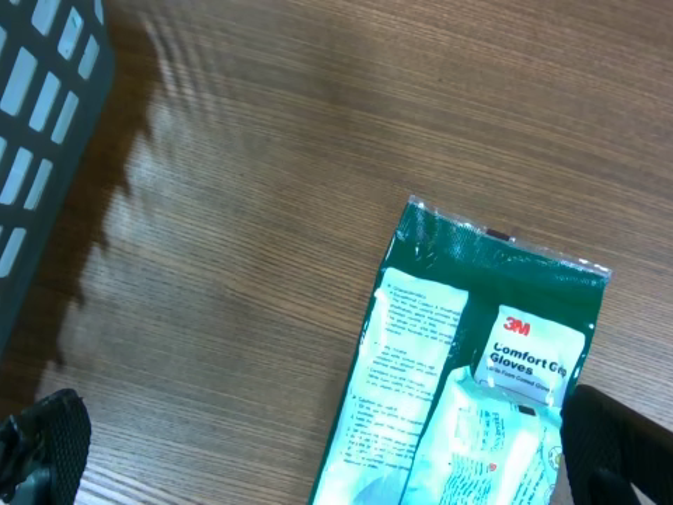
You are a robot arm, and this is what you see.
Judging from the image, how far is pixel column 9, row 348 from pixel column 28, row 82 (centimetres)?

16.7 centimetres

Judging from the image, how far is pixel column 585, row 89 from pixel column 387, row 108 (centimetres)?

13.2 centimetres

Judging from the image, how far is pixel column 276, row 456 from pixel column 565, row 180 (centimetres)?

25.1 centimetres

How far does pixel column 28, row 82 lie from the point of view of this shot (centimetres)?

18.6 centimetres

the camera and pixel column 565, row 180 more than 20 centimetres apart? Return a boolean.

true

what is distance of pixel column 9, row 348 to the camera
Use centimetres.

26.7 centimetres

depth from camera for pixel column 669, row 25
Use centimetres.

30.6 centimetres

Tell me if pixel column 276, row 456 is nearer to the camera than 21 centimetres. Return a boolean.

false

